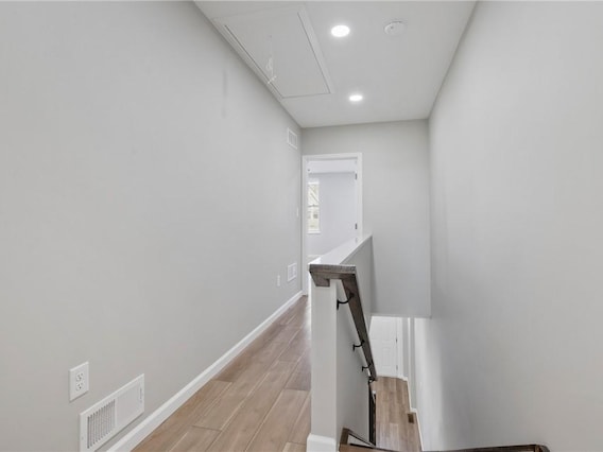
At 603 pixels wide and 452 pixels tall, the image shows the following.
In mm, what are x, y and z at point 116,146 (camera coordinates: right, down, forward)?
(-859, -367, 1492)

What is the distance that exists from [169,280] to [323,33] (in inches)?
82.9

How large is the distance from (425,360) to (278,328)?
7.98 feet

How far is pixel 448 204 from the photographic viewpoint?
10.4ft

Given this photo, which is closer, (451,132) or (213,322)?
(213,322)

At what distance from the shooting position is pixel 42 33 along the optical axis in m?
1.17

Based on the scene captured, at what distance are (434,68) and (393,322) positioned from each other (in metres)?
5.50

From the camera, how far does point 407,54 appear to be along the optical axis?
2.78m

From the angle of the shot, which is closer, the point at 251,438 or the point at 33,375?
the point at 33,375

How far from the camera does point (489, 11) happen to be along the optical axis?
186 centimetres

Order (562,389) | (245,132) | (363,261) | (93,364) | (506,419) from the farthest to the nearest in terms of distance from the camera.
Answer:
1. (363,261)
2. (245,132)
3. (506,419)
4. (93,364)
5. (562,389)

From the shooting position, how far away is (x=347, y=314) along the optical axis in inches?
73.8

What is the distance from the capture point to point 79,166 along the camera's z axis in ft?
4.31

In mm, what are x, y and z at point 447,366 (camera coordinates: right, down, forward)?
(1426, 1374, 3096)

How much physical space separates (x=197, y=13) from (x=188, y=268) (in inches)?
67.0

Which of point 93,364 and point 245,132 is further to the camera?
point 245,132

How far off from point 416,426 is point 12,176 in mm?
6420

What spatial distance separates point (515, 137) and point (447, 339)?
233cm

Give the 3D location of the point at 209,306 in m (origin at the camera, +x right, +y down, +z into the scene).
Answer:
(-0.66, 0.57, 2.29)

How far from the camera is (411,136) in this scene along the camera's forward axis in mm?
4631

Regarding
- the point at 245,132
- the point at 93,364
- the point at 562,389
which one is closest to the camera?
the point at 562,389

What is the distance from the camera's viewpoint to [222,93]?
8.07 feet

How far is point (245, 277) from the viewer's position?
2.88 m
